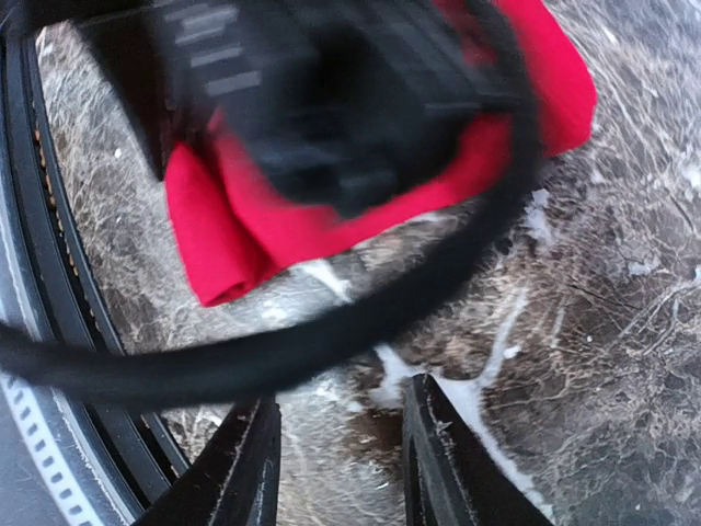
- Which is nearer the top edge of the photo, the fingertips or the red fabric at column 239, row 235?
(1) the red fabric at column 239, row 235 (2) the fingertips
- 1
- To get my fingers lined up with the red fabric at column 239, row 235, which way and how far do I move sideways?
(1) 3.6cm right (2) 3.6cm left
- 2
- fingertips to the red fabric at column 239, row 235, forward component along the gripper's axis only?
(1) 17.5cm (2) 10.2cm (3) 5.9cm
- 3
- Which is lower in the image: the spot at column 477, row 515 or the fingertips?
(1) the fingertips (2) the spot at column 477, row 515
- 2
